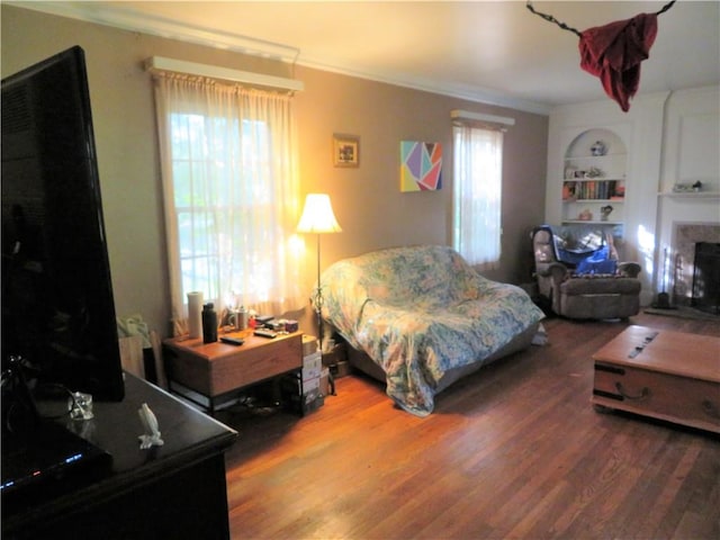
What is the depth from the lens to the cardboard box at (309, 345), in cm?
320.6
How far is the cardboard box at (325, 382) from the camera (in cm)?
342.0
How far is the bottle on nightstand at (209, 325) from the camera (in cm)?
290.4
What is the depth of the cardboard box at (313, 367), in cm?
320.3
